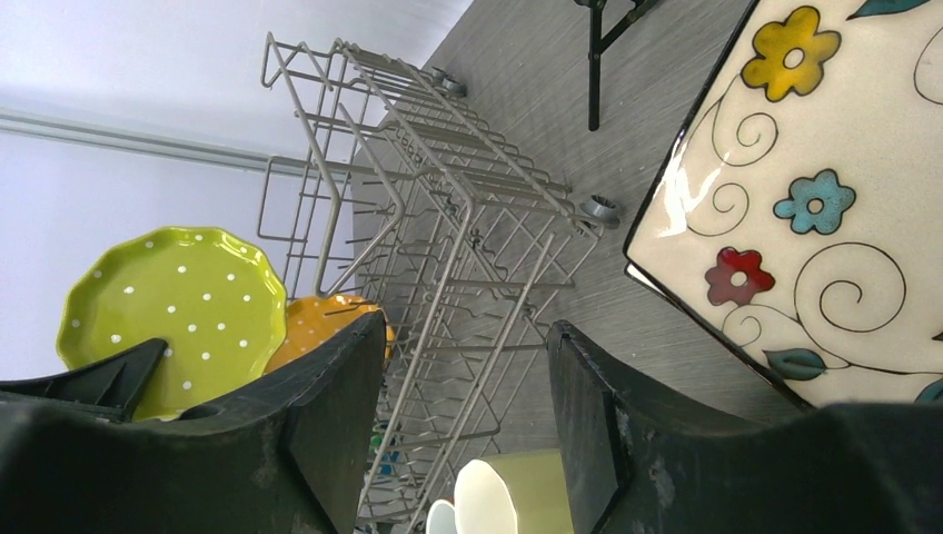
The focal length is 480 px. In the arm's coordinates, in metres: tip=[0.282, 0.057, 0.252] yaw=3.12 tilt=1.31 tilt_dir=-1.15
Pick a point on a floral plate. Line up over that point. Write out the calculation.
Floral plate: pixel (787, 230)
Spot straight below the gripper: (797, 337)
Offset right in the image ≈ 0.001 m
Offset up in the image ≈ 0.060 m
Image right, in the arm's axes = (cos(yaw), sin(yaw)) = (cos(3.12), sin(3.12)) = (-1.000, 0.022)
Image up, in the arm's axes = (-sin(yaw), cos(yaw)) = (-0.022, -1.000)
Move = offset right × image right + offset up × image up = 0.001 × (-1.000, 0.022) + 0.060 × (-0.022, -1.000) = (-0.002, -0.060) m
Goal = tip + move = (0.282, 0.057) + (-0.002, -0.060) = (0.280, -0.003) m
Length of the move = √((-0.002)² + (-0.060)²) = 0.060 m
Lined up before moving (within 0.02 m)? 0.060 ≥ 0.02, so no
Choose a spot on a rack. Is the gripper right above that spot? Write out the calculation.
Rack: pixel (469, 217)
Spot straight below the gripper: (797, 337)
Offset right in the image ≈ -0.113 m
Offset up in the image ≈ 0.073 m
Image right, in the arm's axes = (cos(yaw), sin(yaw)) = (cos(3.12), sin(3.12)) = (-1.000, 0.022)
Image up, in the arm's axes = (-sin(yaw), cos(yaw)) = (-0.022, -1.000)
Move = offset right × image right + offset up × image up = -0.113 × (-1.000, 0.022) + 0.073 × (-0.022, -1.000) = (0.111, -0.075) m
Goal = tip + move = (0.282, 0.057) + (0.111, -0.075) = (0.393, -0.018) m
Length of the move = √(0.111² + (-0.075)²) = 0.134 m
Lined up (within 0.02 m)? 0.134 ≥ 0.02, so no
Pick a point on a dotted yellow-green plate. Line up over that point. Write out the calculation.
Dotted yellow-green plate: pixel (185, 288)
Spot straight below the gripper: (797, 337)
Offset right in the image ≈ -0.426 m
Offset up in the image ≈ 0.054 m
Image right, in the arm's axes = (cos(yaw), sin(yaw)) = (cos(3.12), sin(3.12)) = (-1.000, 0.022)
Image up, in the arm's axes = (-sin(yaw), cos(yaw)) = (-0.022, -1.000)
Move = offset right × image right + offset up × image up = -0.426 × (-1.000, 0.022) + 0.054 × (-0.022, -1.000) = (0.425, -0.063) m
Goal = tip + move = (0.282, 0.057) + (0.425, -0.063) = (0.707, -0.006) m
Length of the move = √(0.425² + (-0.063)²) = 0.430 m
Lined up before moving (within 0.02 m)? 0.430 ≥ 0.02, so no
